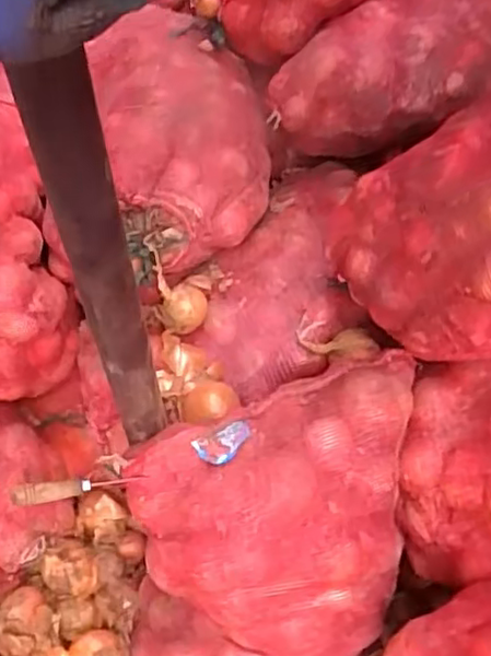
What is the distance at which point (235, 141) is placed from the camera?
1.220 m

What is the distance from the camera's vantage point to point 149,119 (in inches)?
47.03

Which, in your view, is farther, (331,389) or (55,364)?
(55,364)

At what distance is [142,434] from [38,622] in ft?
1.462

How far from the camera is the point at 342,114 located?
4.219 feet

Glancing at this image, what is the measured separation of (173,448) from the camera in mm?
898

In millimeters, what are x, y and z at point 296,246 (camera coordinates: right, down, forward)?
(86, -141, 1263)

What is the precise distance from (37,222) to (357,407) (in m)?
0.596

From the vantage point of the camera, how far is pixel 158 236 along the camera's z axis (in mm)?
1127

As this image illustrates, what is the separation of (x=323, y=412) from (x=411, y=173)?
13.91 inches

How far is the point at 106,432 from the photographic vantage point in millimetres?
1173

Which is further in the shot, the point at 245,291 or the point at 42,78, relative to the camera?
the point at 245,291

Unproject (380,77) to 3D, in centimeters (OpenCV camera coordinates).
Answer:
(22.9, -43.6, 128.1)

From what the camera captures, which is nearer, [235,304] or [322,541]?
[322,541]

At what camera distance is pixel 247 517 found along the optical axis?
0.882 m

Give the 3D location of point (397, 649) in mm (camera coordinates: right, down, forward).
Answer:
(180, 388, 882)

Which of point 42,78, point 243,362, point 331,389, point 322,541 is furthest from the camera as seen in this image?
point 243,362

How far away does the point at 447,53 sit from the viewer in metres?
1.283

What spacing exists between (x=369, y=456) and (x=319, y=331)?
0.288 metres

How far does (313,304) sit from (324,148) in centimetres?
34.4

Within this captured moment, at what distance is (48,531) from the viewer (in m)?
1.196

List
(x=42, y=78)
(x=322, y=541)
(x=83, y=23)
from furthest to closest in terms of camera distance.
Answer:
(x=322, y=541)
(x=42, y=78)
(x=83, y=23)

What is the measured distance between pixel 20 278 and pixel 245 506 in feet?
1.683
